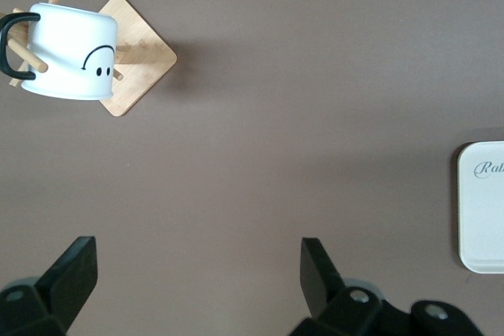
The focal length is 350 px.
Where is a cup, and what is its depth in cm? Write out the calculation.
Pixel: (73, 40)
Opposite edges: (50, 95), (57, 5)
Span in the image = √((57 - 50)² + (95 - 5)²) = 90 px
Real span ≈ 8.8 cm
Distance from the camera = focal length · real span / span in the image = 350 · 8.8 / 90 = 34.2 cm
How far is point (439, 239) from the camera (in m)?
0.58
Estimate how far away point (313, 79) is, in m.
0.59
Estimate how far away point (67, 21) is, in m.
0.33
